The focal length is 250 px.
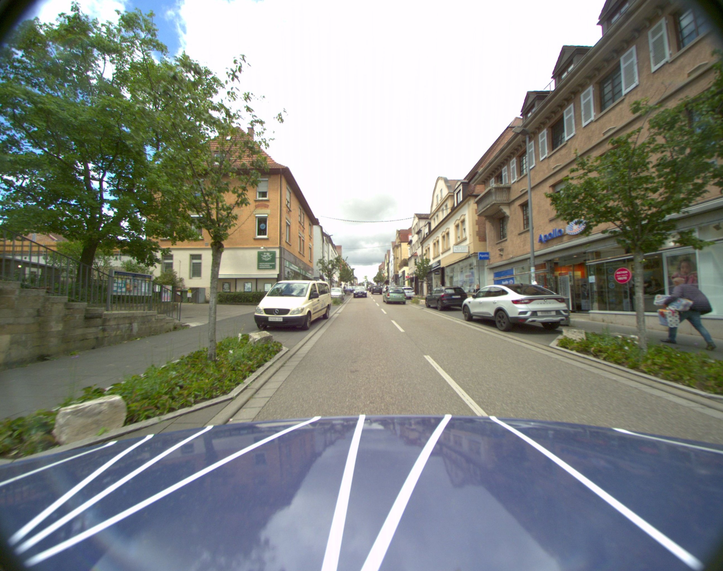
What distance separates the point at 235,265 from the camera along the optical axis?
20.6m

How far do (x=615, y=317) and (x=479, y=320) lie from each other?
15.2 feet

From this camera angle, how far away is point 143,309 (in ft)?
40.3

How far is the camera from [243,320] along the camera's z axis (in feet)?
40.7

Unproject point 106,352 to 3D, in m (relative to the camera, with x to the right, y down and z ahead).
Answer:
(-6.43, 1.60, 6.38)

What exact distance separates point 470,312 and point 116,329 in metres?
11.7

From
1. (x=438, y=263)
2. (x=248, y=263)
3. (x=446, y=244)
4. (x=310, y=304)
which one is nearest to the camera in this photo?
(x=310, y=304)

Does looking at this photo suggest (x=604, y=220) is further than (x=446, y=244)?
No

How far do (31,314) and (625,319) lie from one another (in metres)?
16.1

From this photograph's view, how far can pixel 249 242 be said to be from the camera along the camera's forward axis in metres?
20.6

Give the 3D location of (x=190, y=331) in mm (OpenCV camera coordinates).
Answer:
(-6339, 1603, 9362)

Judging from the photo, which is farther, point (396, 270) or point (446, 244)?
point (396, 270)

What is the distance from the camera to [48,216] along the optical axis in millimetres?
9373

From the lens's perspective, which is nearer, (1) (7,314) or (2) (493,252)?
(1) (7,314)

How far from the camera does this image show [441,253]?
28798 millimetres

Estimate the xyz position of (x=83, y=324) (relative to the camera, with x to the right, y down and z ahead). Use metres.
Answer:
(-6.43, 0.83, 5.84)

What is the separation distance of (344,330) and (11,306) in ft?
26.0

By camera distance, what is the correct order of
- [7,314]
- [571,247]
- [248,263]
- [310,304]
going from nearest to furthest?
[7,314], [310,304], [571,247], [248,263]

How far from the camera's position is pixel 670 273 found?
7.95 meters

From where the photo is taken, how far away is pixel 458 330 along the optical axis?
9756 mm

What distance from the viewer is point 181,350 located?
261 inches

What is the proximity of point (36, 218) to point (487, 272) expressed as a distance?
25.0 meters

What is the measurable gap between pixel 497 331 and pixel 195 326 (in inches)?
457
